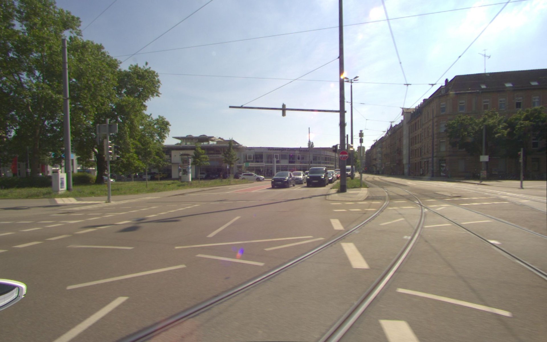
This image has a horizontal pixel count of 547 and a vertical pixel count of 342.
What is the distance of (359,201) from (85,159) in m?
47.2

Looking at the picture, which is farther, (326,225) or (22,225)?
(22,225)

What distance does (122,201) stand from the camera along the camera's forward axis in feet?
52.5

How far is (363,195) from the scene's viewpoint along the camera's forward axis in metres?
16.1

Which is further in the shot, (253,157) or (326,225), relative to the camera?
(253,157)

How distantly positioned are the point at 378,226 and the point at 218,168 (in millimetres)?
68870

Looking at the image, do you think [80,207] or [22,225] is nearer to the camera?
[22,225]

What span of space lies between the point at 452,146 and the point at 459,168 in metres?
8.82

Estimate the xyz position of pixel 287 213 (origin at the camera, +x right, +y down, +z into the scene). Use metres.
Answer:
(0.48, 1.26, 9.97)

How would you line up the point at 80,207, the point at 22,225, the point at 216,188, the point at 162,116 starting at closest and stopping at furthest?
the point at 22,225 < the point at 80,207 < the point at 216,188 < the point at 162,116

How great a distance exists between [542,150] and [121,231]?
6257cm

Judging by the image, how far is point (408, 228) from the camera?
7360mm

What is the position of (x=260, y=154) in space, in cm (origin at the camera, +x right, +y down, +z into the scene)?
(-341, -532, 7157)

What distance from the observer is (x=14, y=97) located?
26271 millimetres

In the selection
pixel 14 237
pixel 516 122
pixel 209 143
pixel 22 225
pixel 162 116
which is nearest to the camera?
pixel 14 237

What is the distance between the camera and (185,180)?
1598 inches

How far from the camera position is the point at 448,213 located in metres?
9.91

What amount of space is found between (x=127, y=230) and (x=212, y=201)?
802 centimetres

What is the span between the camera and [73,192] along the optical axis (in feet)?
58.4

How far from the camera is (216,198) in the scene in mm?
17235

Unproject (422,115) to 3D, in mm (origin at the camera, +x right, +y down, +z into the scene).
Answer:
(34628, -13499, 64958)

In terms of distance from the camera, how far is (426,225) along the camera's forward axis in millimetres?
7810

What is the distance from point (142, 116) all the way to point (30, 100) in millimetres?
12204
